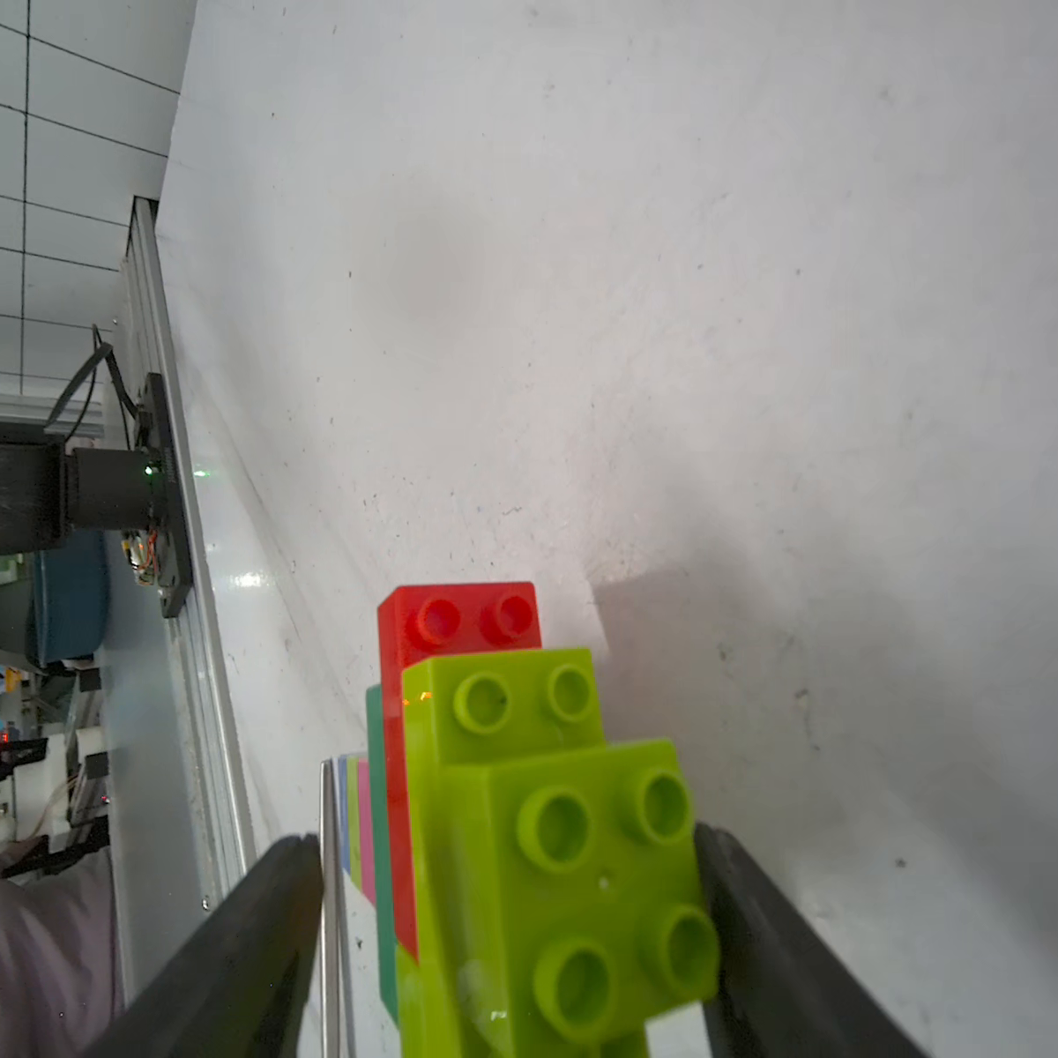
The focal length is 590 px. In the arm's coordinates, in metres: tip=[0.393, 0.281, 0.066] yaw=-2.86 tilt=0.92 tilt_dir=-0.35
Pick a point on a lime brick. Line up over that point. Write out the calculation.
Lime brick: at (592, 871)
Spot straight below the gripper: (502, 866)
Gap right in the picture ≈ 0.023 m
Gap up in the picture ≈ 0.010 m
Picture right, in the arm's axes = (cos(yaw), sin(yaw)) = (cos(-2.86), sin(-2.86)) = (-0.961, -0.278)
Picture up, in the arm's axes = (-sin(yaw), cos(yaw)) = (0.278, -0.961)
Move = gap right * picture right + gap up * picture up = 0.023 * (-0.961, -0.278) + 0.010 * (0.278, -0.961) = (-0.019, -0.016) m
Goal = tip + move = (0.393, 0.281) + (-0.019, -0.016) = (0.374, 0.265) m
Distance to move = sqrt((-0.019)^2 + (-0.016)^2) = 0.025 m
Lined up before the move (within 0.02 m)? 0.025 >= 0.02, so no
